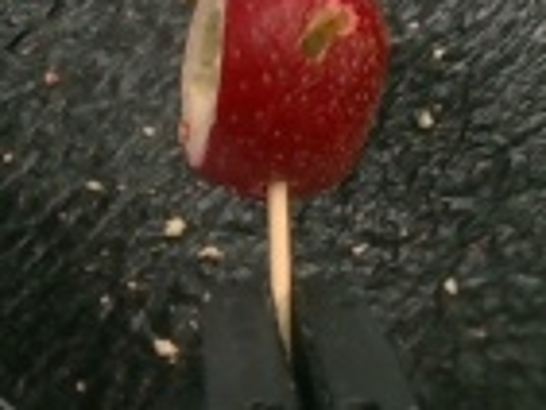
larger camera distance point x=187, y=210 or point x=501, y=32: point x=501, y=32
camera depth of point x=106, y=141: 19.2 cm
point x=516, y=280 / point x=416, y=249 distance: 2.3 cm
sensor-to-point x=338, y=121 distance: 9.9 cm
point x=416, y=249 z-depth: 19.3 cm
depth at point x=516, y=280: 19.2 cm
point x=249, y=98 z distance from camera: 9.6 cm
